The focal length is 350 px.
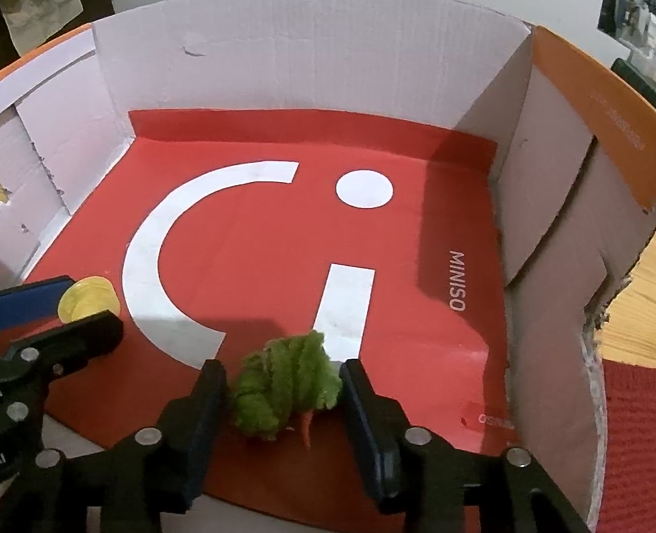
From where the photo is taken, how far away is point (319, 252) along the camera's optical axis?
16.5cm

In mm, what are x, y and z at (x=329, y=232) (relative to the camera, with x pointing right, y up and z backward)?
(1, 17, -173)

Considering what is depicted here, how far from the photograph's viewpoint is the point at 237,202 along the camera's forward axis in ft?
0.609

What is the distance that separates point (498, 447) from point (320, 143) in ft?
0.612

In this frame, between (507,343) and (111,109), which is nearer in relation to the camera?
(507,343)

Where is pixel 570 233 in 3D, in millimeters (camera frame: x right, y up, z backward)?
(89, 13, -104)

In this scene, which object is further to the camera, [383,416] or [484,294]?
[484,294]

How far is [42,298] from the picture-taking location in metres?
0.122

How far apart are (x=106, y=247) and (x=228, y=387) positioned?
0.372 ft

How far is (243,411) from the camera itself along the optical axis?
0.328ft

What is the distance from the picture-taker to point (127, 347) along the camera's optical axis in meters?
0.129

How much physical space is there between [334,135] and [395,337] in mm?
127

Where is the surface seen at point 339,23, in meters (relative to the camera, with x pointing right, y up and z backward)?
(0.011, 0.124, -0.146)

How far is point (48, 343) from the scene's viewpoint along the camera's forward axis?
0.306 feet

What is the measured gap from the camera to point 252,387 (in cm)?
10.3

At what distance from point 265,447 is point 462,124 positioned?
0.626 ft

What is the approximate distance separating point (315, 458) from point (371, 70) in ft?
0.596

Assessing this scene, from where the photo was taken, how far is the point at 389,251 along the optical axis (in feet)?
0.544

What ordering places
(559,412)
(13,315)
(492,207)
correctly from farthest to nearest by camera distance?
(492,207) → (13,315) → (559,412)

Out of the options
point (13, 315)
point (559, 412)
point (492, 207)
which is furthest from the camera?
point (492, 207)

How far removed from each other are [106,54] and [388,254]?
22.8 cm

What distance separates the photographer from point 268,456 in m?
0.106
